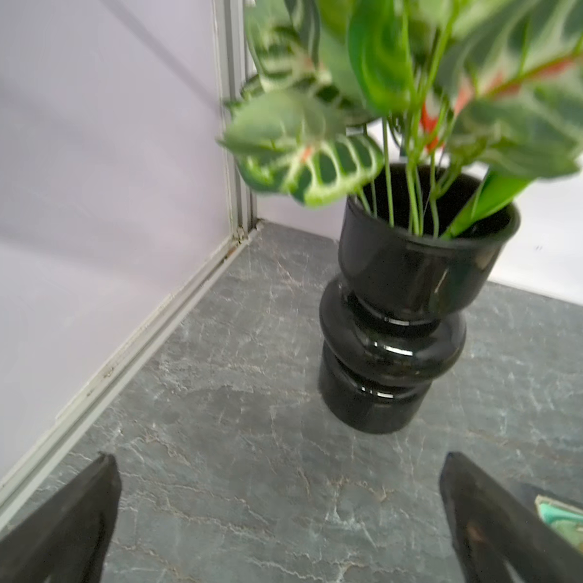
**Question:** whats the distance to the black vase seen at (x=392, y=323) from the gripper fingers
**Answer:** 141 mm

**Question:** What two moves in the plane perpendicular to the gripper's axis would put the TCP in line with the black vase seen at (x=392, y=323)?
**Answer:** right: 78 mm, down: 26 mm

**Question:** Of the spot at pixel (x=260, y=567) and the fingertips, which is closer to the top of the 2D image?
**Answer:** the fingertips

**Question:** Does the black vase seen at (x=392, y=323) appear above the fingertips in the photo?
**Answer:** yes

